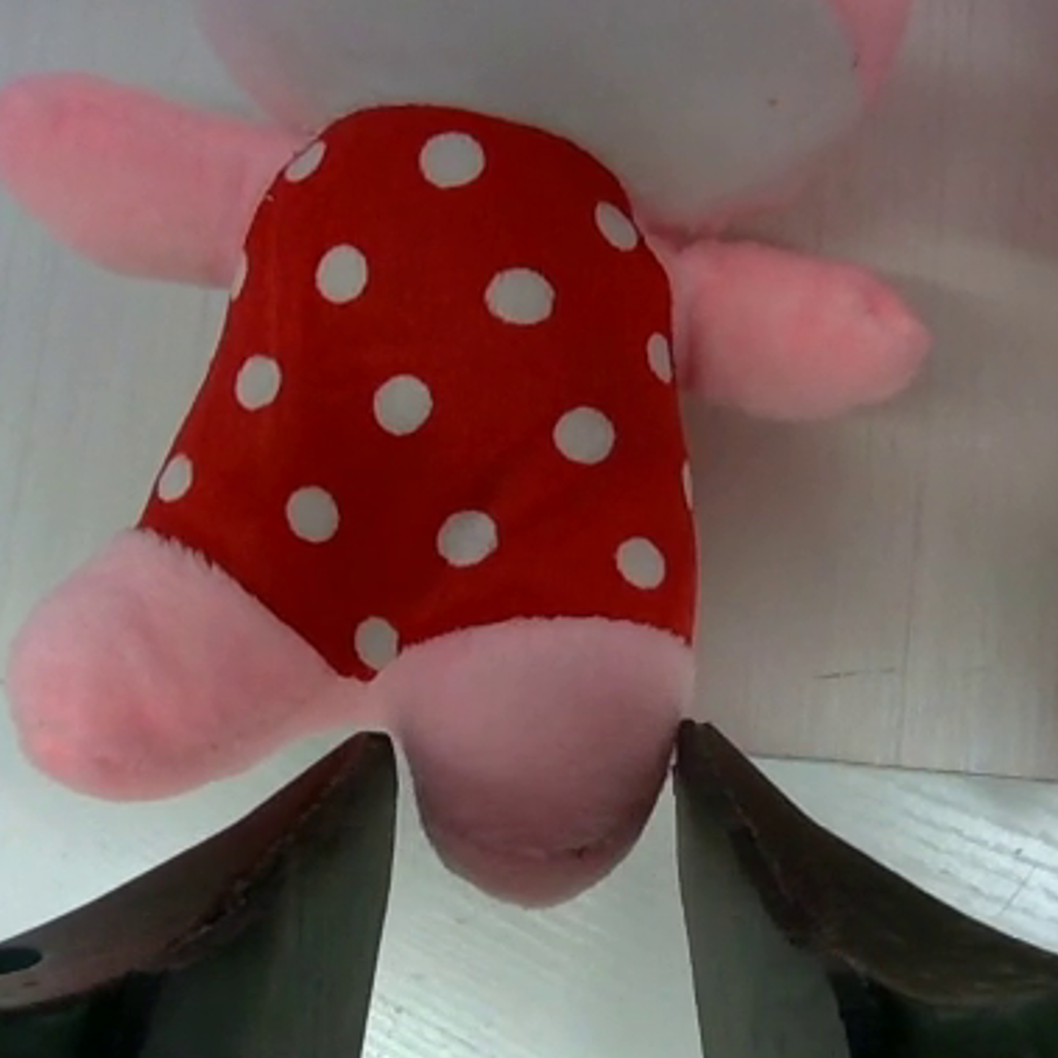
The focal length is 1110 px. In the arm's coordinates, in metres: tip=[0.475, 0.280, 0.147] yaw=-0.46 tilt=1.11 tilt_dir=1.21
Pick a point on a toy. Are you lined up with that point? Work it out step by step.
Toy: at (414, 526)
Going straight down, the gripper lands at: (533, 753)
Gap right in the picture ≈ -0.011 m
Gap up in the picture ≈ 0.026 m
Picture right, in the arm's axes = (cos(yaw), sin(yaw)) = (cos(-0.46), sin(-0.46)) = (0.896, -0.444)
Picture up, in the arm's axes = (-sin(yaw), cos(yaw)) = (0.444, 0.896)
Move = gap right · picture right + gap up · picture up = -0.011 · (0.896, -0.444) + 0.026 · (0.444, 0.896) = (0.002, 0.028) m
Goal = tip + move = (0.475, 0.280) + (0.002, 0.028) = (0.477, 0.308) m
Distance to move = √(0.002² + 0.028²) = 0.028 m
Lined up (within 0.02 m)? 0.028 ≥ 0.02, so no
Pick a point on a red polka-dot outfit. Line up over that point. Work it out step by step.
Red polka-dot outfit: at (434, 436)
Going straight down, the gripper lands at: (533, 753)
Gap right in the picture ≈ -0.007 m
Gap up in the picture ≈ 0.036 m
Picture right, in the arm's axes = (cos(yaw), sin(yaw)) = (cos(-0.46), sin(-0.46)) = (0.896, -0.444)
Picture up, in the arm's axes = (-sin(yaw), cos(yaw)) = (0.444, 0.896)
Move = gap right · picture right + gap up · picture up = -0.007 · (0.896, -0.444) + 0.036 · (0.444, 0.896) = (0.010, 0.035) m
Goal = tip + move = (0.475, 0.280) + (0.010, 0.035) = (0.485, 0.315) m
Distance to move = √(0.010² + 0.035²) = 0.036 m
Lined up already (within 0.02 m)? 0.036 ≥ 0.02, so no
